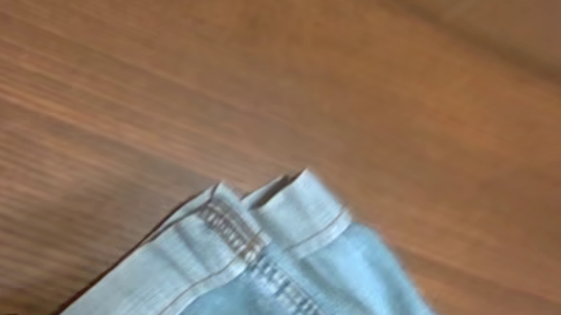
Seen from the camera, the point at (x=322, y=192) lies at a depth of 10 inches.
From the point at (x=210, y=15) to the point at (x=144, y=259) it is 6 inches.
The estimated depth of the point at (x=144, y=259) from the camera is 8 inches.
The distance between the lens and the point at (x=33, y=265) is 7 inches.
The estimated depth of the point at (x=141, y=172) from the camera is 8 inches.
Relative to the camera, the point at (x=210, y=15) sits at a depth of 10 inches.
Taking depth into account, the point at (x=283, y=236) and the point at (x=141, y=172) are 3 inches apart.
Measured in 3D, the distance from the point at (x=33, y=265) to the point at (x=305, y=132) is 6 inches.
